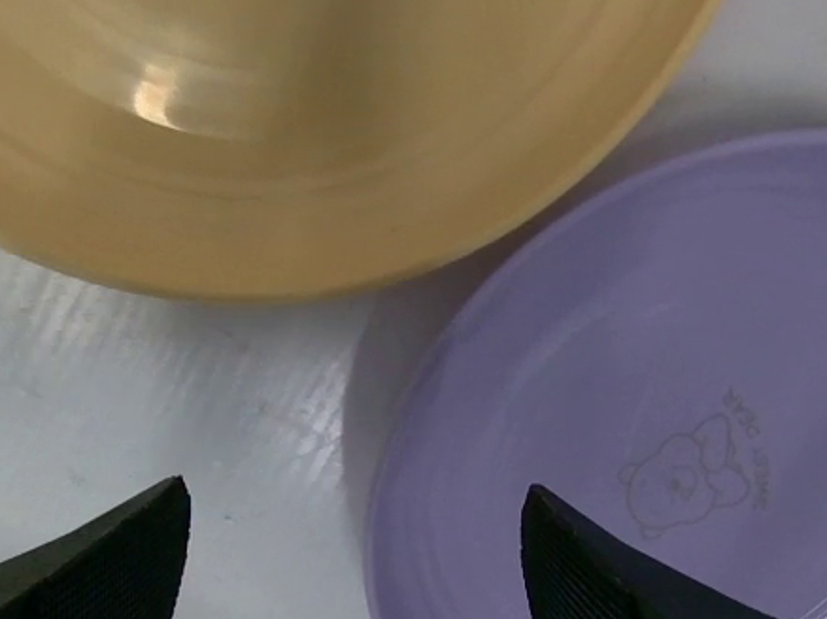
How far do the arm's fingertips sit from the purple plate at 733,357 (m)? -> approximately 0.12 m
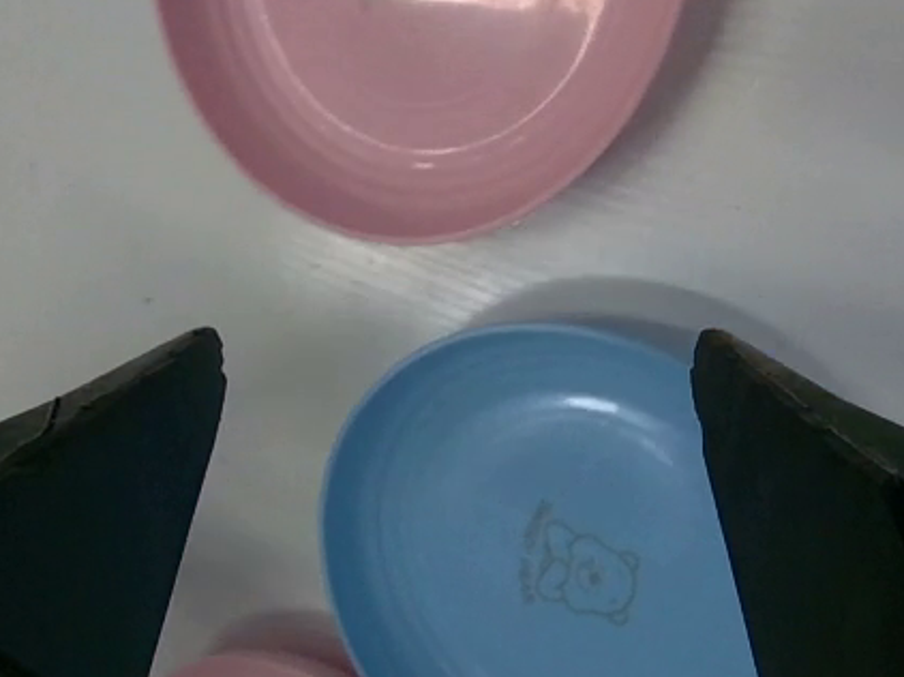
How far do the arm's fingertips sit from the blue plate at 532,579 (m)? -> approximately 0.20 m
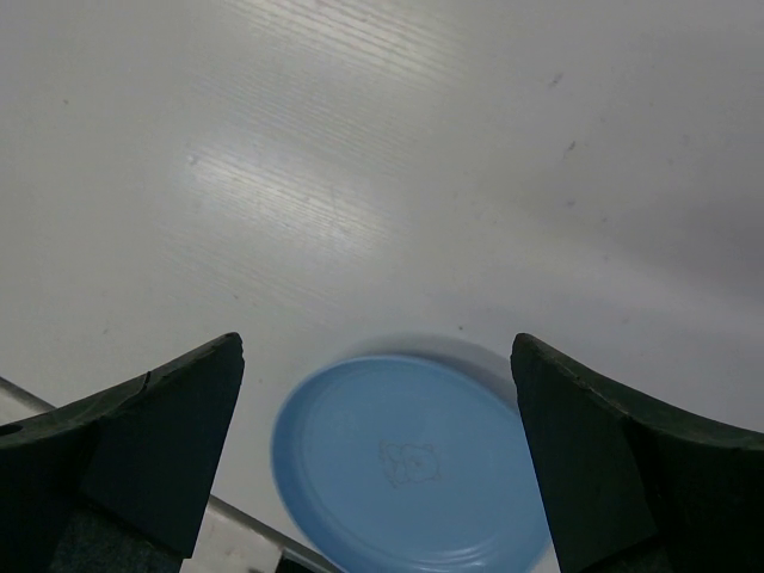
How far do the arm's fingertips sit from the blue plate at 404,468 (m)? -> approximately 0.22 m
